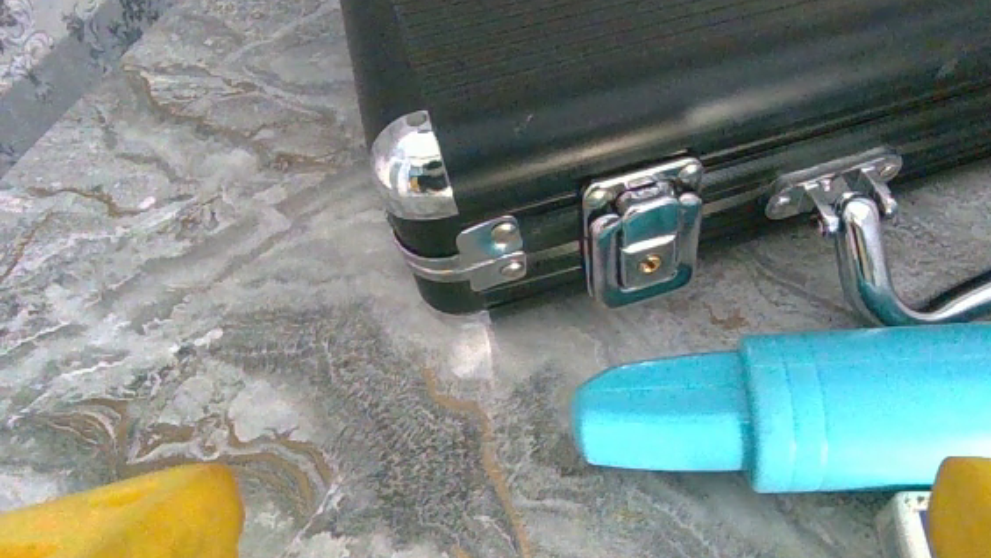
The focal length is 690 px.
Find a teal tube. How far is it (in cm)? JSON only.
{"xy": [828, 411], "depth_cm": 13.2}
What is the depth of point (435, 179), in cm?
13.4
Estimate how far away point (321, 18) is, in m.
0.28
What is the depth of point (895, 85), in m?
0.14
